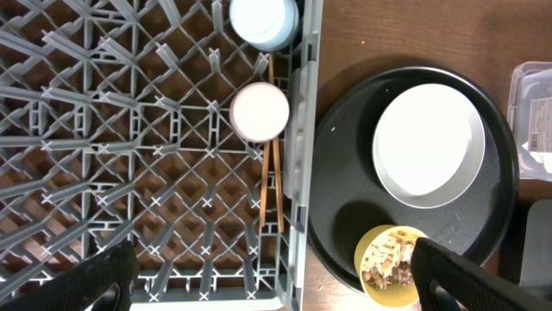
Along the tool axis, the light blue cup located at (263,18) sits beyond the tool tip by 24.3 centimetres.
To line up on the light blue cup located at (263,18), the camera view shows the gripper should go up.
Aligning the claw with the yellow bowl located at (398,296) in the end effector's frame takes 17.6 centimetres right and 28.8 centimetres down.
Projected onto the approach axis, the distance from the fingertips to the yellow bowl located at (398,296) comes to 20.1 centimetres.
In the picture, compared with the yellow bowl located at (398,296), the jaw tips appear higher.
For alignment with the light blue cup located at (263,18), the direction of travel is left.
